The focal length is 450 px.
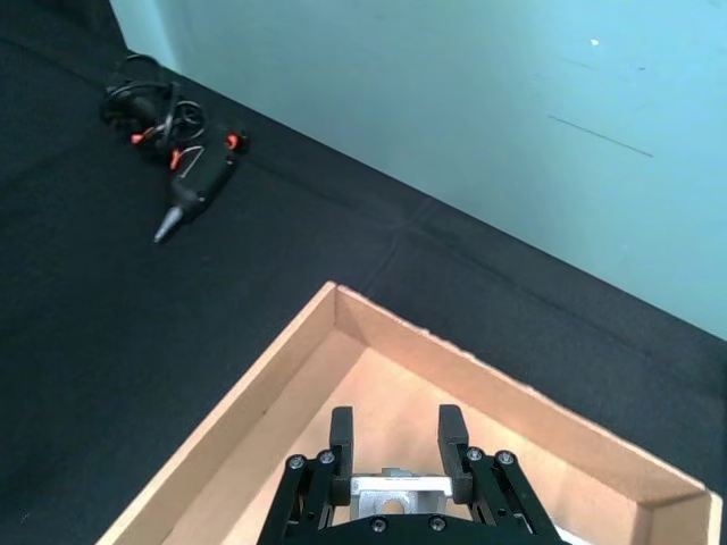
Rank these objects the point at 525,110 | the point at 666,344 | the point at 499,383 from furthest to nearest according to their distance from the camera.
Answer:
1. the point at 525,110
2. the point at 666,344
3. the point at 499,383

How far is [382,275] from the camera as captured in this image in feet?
0.97

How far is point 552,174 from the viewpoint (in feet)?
1.85

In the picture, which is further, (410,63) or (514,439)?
(410,63)

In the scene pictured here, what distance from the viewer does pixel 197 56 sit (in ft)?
2.66

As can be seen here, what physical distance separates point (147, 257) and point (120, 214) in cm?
4.6

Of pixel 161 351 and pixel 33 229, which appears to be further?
pixel 33 229

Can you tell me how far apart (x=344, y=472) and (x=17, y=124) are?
1.289ft

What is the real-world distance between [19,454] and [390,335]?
18.9 cm

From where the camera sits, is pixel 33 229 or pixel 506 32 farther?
pixel 506 32

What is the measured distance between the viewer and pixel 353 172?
0.35 metres

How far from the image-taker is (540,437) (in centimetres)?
23.0

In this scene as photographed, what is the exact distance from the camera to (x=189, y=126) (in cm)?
31.3

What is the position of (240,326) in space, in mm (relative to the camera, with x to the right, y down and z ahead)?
(-72, 32, 265)

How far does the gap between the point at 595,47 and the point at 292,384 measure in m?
0.45

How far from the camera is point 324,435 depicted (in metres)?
0.23

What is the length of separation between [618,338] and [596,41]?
330mm

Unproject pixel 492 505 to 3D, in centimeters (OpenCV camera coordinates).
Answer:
(3.4, 6.2, 11.8)

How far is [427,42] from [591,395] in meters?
0.46

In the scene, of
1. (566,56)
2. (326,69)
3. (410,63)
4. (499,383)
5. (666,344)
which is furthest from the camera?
(326,69)

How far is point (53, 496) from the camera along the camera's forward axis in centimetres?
20.2

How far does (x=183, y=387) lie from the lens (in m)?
0.24

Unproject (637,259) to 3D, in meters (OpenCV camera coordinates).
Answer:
(0.356, -0.018, 0.574)
